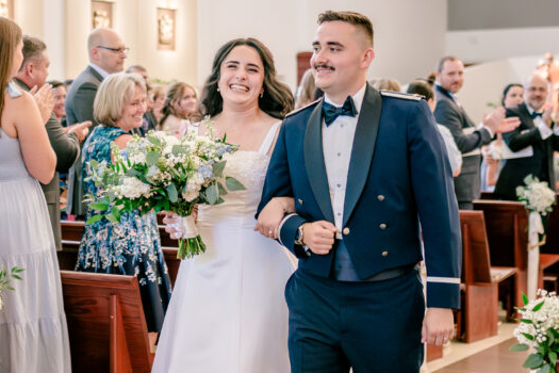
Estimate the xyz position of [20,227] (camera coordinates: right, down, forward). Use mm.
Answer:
(-1100, 173, 4522)

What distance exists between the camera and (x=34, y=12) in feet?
47.5

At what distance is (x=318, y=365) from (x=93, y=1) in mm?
12769

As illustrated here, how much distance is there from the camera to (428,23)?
2419 centimetres

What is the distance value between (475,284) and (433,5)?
17130 mm

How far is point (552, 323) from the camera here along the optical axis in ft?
10.1

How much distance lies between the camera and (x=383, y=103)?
3437mm

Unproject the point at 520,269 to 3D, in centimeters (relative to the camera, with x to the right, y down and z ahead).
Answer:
(197, 68, 895)

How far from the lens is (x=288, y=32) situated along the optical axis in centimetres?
1948

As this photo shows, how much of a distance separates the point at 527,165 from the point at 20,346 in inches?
229

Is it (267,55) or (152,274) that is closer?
(267,55)

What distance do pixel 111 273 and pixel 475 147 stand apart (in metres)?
4.03

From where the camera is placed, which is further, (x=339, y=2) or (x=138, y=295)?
(x=339, y=2)

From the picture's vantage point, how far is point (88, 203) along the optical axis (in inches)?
180

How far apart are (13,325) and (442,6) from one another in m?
21.5

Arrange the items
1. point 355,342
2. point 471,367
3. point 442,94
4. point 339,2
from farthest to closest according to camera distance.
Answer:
point 339,2 → point 442,94 → point 471,367 → point 355,342

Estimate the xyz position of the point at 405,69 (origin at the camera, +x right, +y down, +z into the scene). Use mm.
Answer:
(2642, -2454, 23124)

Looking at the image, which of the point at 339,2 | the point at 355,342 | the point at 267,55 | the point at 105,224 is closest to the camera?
the point at 355,342

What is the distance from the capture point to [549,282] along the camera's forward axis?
1004 centimetres

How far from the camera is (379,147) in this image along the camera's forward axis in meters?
3.39

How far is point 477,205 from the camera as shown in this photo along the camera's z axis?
8.93 metres

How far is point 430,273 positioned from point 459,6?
2243cm

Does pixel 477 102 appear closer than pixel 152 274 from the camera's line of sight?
No
